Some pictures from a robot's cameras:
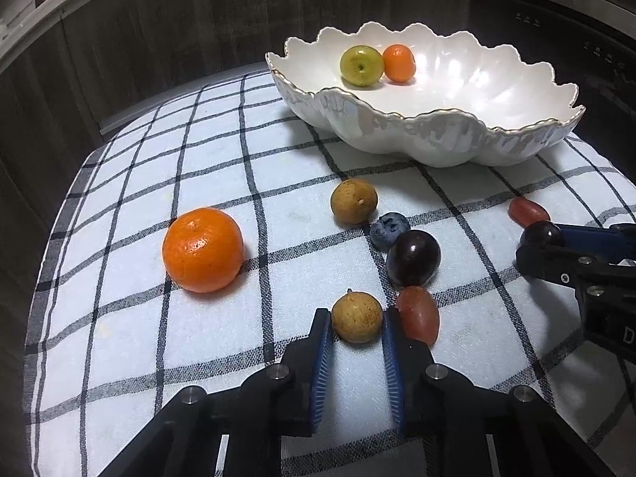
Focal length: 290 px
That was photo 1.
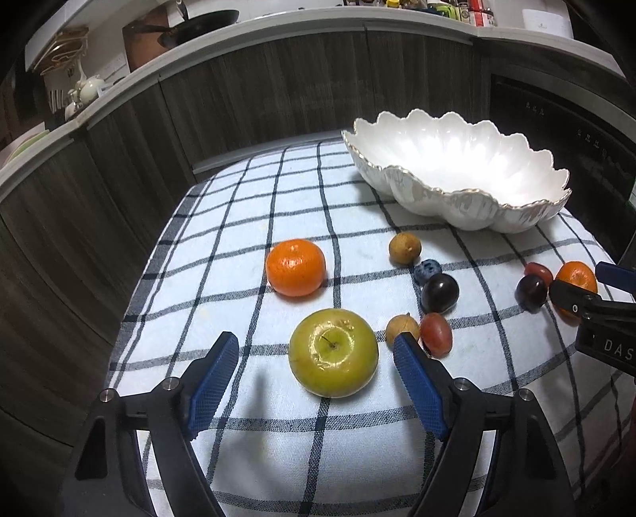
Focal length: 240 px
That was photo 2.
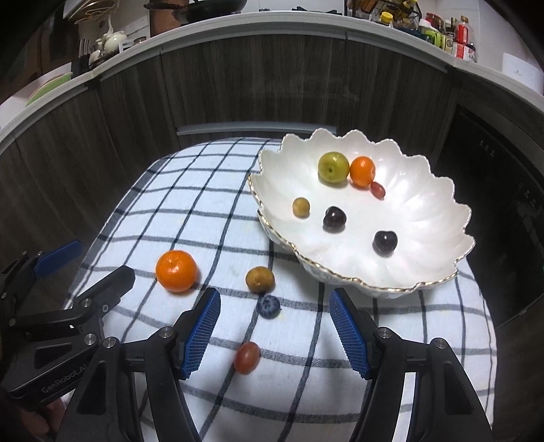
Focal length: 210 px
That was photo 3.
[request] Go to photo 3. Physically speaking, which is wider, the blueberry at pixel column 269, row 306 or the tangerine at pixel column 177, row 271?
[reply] the tangerine
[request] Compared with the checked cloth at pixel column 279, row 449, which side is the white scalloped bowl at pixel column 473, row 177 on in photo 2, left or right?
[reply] right
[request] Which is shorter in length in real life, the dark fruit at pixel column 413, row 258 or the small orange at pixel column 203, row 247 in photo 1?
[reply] the dark fruit
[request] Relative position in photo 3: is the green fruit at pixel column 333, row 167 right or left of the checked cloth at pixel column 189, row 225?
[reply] right
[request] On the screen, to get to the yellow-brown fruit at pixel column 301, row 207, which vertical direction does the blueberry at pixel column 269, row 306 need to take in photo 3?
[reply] up
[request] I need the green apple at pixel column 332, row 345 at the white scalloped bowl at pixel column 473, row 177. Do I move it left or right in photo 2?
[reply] right
